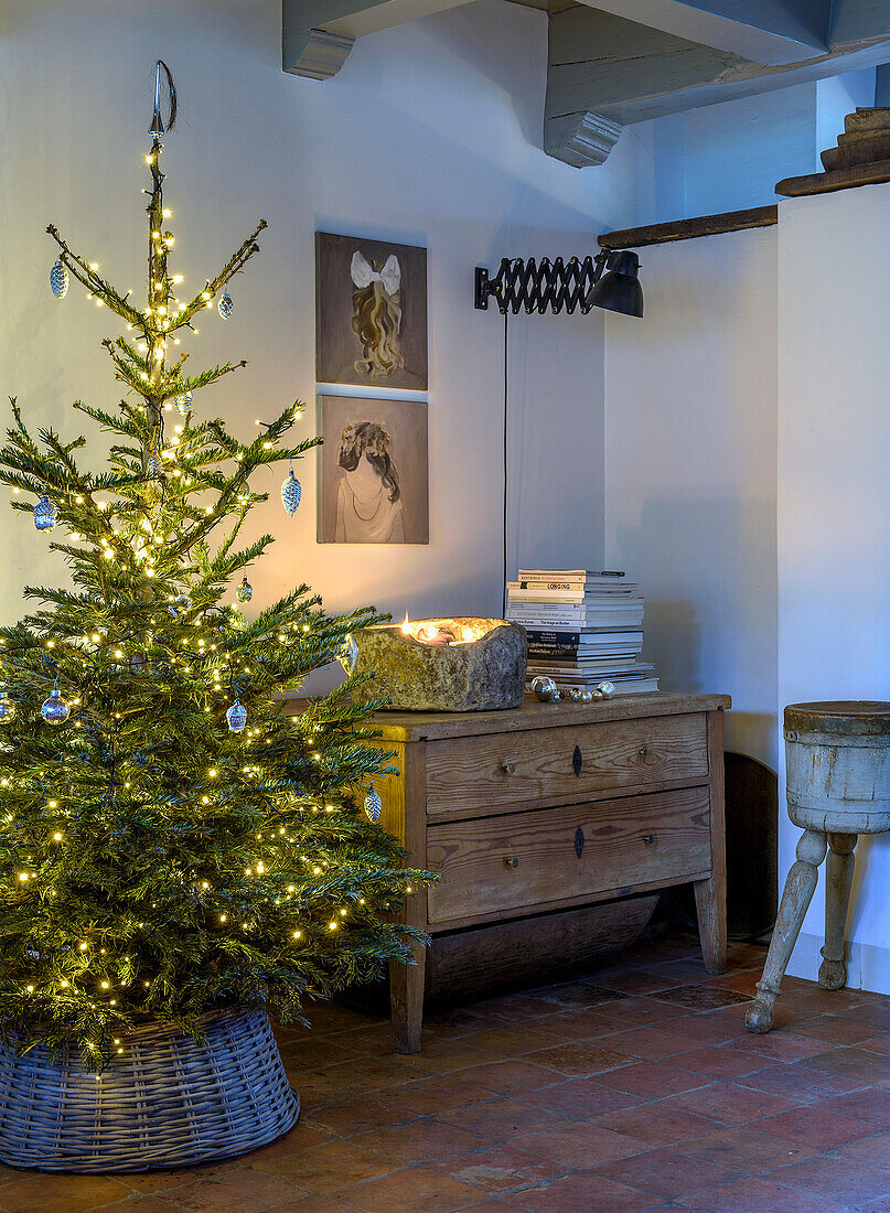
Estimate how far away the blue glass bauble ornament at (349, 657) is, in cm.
323.8
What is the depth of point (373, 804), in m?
2.90
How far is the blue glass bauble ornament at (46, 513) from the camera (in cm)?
247.7
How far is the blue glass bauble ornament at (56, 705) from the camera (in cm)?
235.7
